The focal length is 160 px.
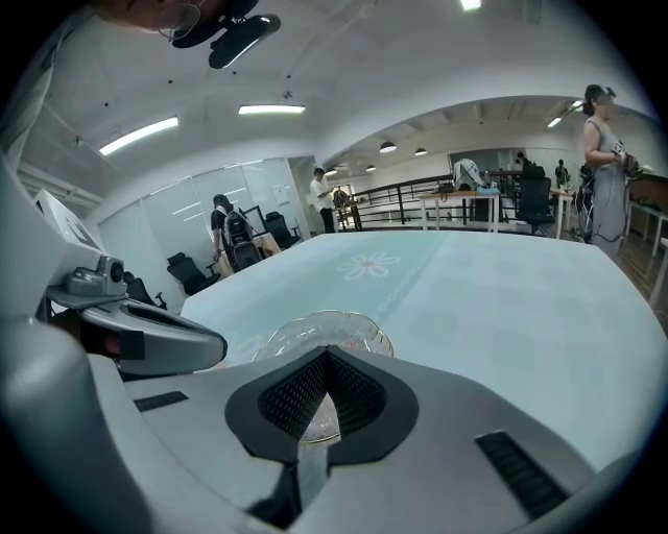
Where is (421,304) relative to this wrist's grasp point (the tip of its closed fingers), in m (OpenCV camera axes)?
(0.140, 0.002, 0.108)

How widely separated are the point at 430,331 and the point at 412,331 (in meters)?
0.02

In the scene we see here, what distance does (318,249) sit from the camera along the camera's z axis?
0.64m

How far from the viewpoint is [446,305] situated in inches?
7.67

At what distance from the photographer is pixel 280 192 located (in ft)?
10.21

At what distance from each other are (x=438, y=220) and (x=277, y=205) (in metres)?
3.15

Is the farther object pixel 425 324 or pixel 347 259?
pixel 347 259

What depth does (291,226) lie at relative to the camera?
11.153 feet

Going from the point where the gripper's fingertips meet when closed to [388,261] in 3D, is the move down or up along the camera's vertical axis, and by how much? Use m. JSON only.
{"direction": "up", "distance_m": 0.068}

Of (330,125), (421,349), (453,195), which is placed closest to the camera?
(421,349)

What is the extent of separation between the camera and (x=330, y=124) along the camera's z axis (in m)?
2.91

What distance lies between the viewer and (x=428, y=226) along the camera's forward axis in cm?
267.2

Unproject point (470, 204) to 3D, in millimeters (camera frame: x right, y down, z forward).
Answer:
(2337, -1060, 2064)

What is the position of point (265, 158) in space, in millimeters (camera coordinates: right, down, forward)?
(-1395, -2286, 2756)

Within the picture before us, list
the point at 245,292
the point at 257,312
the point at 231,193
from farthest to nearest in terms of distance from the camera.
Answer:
1. the point at 231,193
2. the point at 245,292
3. the point at 257,312

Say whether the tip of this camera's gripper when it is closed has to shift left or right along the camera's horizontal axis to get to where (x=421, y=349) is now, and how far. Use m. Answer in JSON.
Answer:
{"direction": "right", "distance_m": 0.106}

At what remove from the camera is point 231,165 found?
2388 mm

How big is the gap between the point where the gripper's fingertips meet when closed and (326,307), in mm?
172

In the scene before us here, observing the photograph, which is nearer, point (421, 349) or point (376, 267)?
point (421, 349)

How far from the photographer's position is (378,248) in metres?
0.47

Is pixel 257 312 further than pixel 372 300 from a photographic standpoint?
Yes

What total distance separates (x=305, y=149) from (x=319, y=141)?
51.9cm

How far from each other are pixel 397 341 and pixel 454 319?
0.08 meters

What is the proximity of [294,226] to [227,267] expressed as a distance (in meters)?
1.77

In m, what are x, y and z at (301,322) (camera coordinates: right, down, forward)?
(-0.044, 0.079, 0.213)

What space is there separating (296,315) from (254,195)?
3.29 meters

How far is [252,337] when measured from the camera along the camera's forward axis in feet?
0.81
